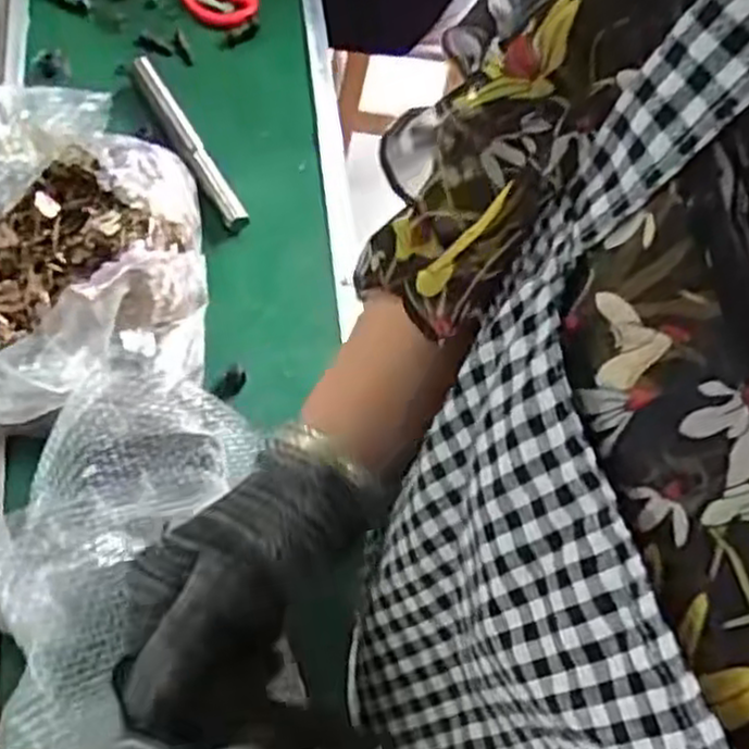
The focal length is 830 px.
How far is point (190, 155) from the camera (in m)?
0.683
